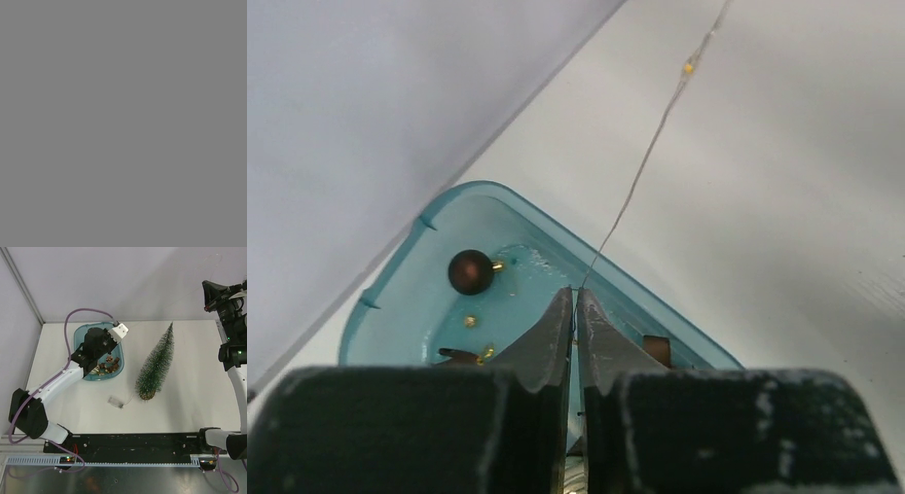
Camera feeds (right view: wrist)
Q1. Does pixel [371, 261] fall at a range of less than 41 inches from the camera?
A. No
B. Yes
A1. B.

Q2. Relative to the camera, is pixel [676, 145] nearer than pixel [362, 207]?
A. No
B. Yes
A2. B.

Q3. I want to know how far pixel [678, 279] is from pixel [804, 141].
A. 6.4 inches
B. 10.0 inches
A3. A.

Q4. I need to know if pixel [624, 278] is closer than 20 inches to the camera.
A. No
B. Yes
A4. B.

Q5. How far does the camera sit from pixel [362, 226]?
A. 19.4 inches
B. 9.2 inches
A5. A.

